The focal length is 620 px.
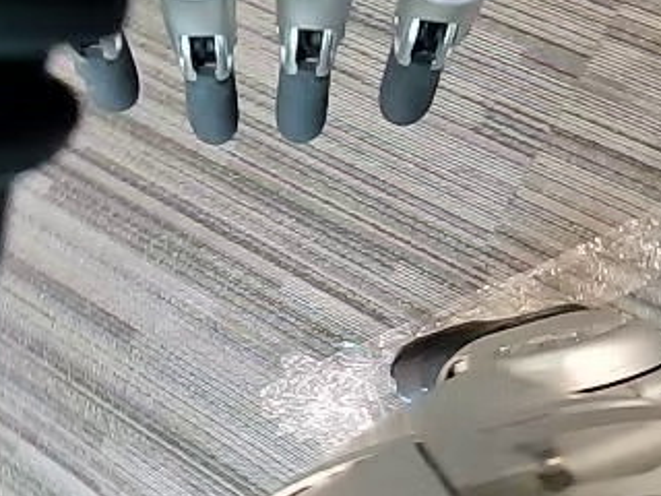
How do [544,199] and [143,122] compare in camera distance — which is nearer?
[544,199]

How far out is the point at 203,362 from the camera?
1.966 ft

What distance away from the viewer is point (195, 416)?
595 mm

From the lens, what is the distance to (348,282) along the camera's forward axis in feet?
1.894

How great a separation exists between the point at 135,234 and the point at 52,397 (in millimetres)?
197

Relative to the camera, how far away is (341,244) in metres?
0.582

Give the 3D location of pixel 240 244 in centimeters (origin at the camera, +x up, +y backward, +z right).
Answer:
(0.3, -60.2, -8.8)

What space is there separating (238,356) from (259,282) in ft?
0.246

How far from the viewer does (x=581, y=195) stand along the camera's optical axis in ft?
1.785

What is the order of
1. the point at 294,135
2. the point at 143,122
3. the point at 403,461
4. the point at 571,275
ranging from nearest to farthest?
the point at 403,461
the point at 294,135
the point at 571,275
the point at 143,122

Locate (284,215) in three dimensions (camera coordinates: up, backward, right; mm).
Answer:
(30, -596, -45)

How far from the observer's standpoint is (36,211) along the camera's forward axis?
0.655 metres

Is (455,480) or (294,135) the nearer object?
(455,480)

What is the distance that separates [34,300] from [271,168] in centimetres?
29.8

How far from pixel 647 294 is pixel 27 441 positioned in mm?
608

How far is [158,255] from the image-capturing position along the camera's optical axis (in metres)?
0.621

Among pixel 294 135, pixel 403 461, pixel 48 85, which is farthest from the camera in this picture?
pixel 294 135

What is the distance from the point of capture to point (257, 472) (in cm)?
57.7

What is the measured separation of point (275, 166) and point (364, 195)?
0.091 m

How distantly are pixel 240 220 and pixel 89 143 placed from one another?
0.192 meters

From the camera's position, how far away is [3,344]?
0.647m

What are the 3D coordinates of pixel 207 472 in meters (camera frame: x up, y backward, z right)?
(-0.219, -0.587, -0.120)

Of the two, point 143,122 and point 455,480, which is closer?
point 455,480
